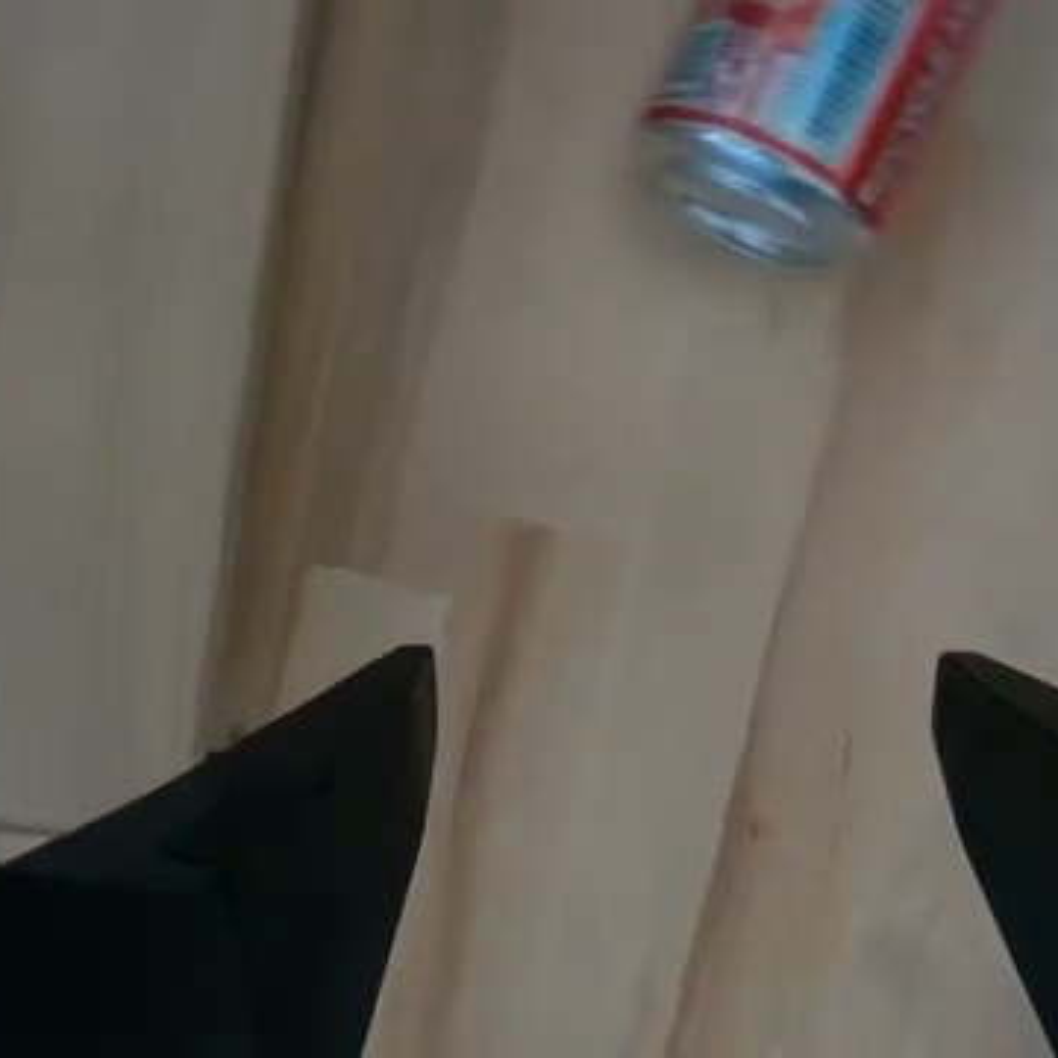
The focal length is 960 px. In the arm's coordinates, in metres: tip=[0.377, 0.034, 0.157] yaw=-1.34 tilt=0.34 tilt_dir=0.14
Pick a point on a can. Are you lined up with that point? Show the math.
Can: pixel (803, 92)
Spot straight below the gripper: (642, 596)
Gap right in the image ≈ 0.032 m
Gap up in the image ≈ 0.114 m
Image right, in the arm's axes = (cos(yaw), sin(yaw)) = (cos(-1.34), sin(-1.34)) = (0.229, -0.973)
Image up, in the arm's axes = (-sin(yaw), cos(yaw)) = (0.973, 0.229)
Move = gap right · image right + gap up · image up = 0.032 · (0.229, -0.973) + 0.114 · (0.973, 0.229) = (0.118, -0.005) m
New position = tip + move = (0.377, 0.034) + (0.118, -0.005) = (0.495, 0.029) m
Distance to move = √(0.118² + (-0.005)²) = 0.118 m
Lined up (within 0.02 m)? 0.118 ≥ 0.02, so no
